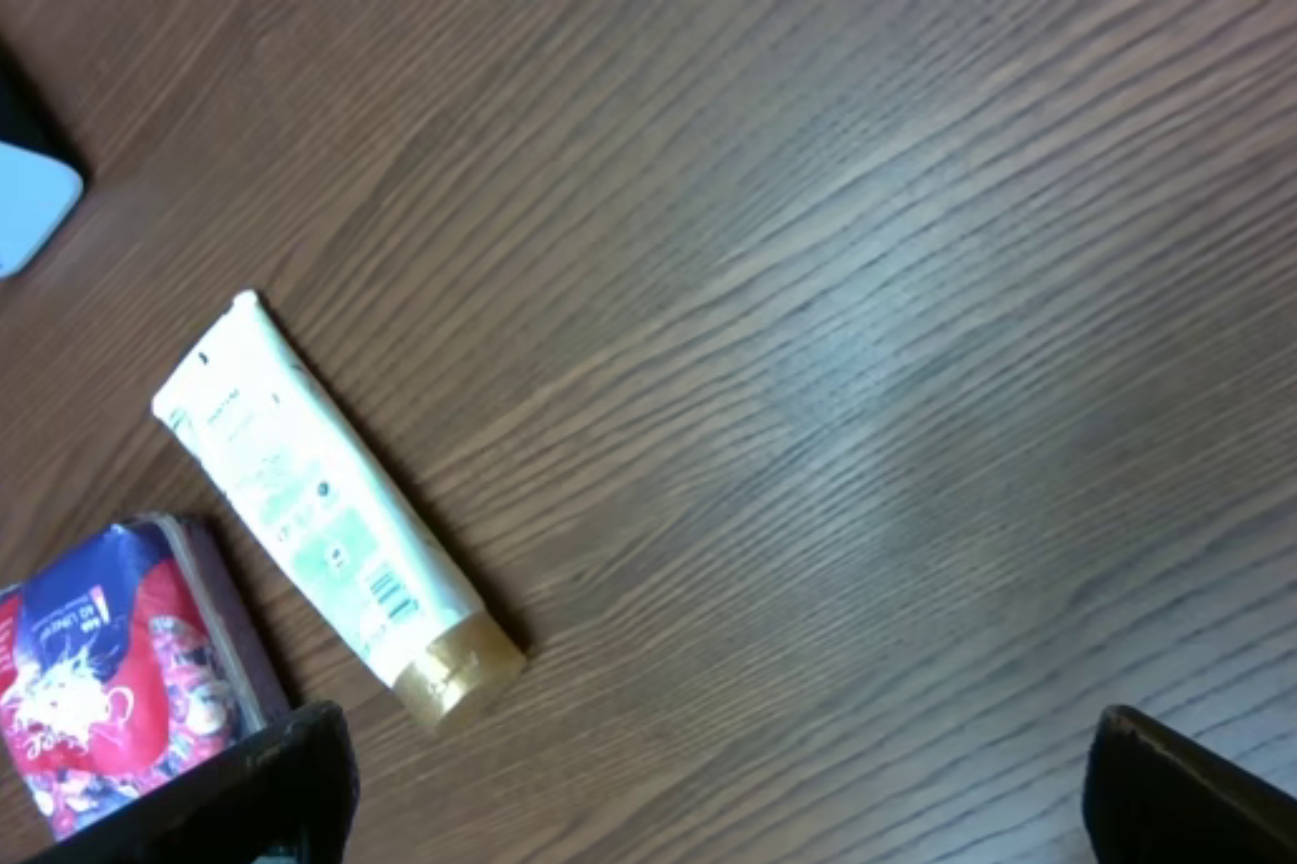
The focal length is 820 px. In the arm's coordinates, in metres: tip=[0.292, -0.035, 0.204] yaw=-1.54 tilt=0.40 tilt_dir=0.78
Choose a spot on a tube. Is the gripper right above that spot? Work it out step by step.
Tube: at (245, 406)
Where the gripper would land: (883, 469)
Gap right in the picture: about -0.275 m
Gap up in the picture: about 0.016 m
Picture right, in the arm's axes = (cos(yaw), sin(yaw)) = (cos(-1.54), sin(-1.54)) = (0.031, -1.000)
Picture up, in the arm's axes = (-sin(yaw), cos(yaw)) = (1.000, 0.031)
Move = gap right * picture right + gap up * picture up = -0.275 * (0.031, -1.000) + 0.016 * (1.000, 0.031) = (0.007, 0.275) m
Goal = tip + move = (0.292, -0.035) + (0.007, 0.275) = (0.299, 0.240) m
Length of the move = sqrt(0.007^2 + 0.275^2) = 0.275 m
Lined up (within 0.02 m)? 0.275 >= 0.02, so no
